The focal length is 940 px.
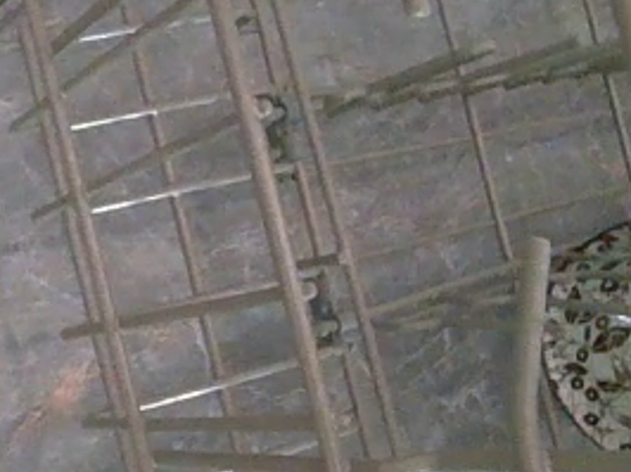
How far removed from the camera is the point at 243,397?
375 millimetres

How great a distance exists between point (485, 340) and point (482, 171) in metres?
0.085

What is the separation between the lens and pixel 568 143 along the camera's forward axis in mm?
542

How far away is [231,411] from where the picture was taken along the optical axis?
37.1 cm

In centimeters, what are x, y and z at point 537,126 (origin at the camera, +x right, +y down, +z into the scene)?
(11.6, -5.8, 52.8)

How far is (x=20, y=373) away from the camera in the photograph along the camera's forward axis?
0.317 m

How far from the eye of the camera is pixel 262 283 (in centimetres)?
39.1

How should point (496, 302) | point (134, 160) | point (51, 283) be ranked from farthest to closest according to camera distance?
point (496, 302), point (134, 160), point (51, 283)

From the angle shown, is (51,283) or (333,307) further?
(333,307)

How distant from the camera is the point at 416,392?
43.6 centimetres

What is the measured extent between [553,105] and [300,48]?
0.175m

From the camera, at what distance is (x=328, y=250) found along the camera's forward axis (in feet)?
1.375

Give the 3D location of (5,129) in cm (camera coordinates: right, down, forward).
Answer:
(-11.3, -4.0, 33.1)

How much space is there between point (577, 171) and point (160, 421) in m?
0.301

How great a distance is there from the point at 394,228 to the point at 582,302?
0.098 m

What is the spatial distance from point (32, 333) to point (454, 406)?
0.212m

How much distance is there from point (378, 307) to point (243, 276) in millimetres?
74

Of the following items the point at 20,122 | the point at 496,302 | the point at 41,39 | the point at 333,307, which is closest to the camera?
the point at 41,39

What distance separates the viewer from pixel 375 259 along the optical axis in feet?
1.429

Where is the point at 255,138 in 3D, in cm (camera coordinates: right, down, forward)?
(-1.3, -2.0, 19.5)

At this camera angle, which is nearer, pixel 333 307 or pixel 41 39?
pixel 41 39

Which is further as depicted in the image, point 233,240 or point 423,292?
point 423,292

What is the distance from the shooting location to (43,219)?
333 millimetres
